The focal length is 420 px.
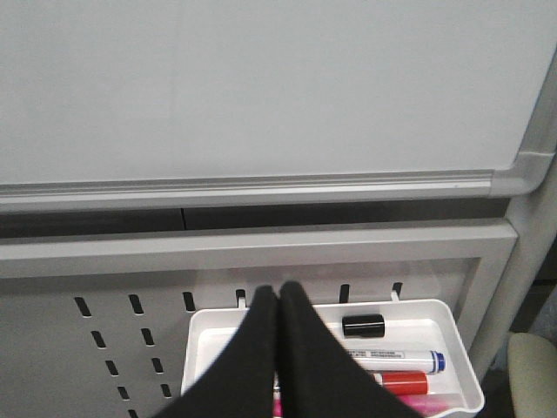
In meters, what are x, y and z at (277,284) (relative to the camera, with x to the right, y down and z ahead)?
(-0.004, 0.065, 0.330)

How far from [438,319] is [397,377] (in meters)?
0.06

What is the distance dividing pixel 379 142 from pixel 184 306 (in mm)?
194

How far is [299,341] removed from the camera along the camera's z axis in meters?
0.08

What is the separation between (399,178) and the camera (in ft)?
0.91

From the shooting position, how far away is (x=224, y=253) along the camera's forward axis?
0.29 metres

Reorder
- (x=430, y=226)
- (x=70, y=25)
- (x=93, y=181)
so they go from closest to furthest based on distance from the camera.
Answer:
1. (x=70, y=25)
2. (x=93, y=181)
3. (x=430, y=226)

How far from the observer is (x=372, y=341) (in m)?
0.32

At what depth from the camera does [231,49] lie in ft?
0.73

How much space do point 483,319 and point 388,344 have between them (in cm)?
10.3

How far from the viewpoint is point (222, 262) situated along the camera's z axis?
11.58 inches

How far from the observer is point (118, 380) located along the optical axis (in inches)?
15.24

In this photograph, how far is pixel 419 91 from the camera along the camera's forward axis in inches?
9.59

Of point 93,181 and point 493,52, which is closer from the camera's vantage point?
point 493,52

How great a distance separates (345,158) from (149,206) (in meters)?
0.13

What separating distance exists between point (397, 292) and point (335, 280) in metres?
0.05

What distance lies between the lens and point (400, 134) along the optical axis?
0.855 ft

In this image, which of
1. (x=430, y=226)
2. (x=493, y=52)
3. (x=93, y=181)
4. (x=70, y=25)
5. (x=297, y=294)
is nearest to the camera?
(x=297, y=294)

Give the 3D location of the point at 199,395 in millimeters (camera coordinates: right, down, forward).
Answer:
(-13, 30, 66)

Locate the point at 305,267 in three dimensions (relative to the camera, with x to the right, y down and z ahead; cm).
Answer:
(1.7, 5.1, 32.0)

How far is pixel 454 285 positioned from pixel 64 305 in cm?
30.1

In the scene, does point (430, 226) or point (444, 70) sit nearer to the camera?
point (444, 70)

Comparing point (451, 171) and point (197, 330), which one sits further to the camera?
point (197, 330)
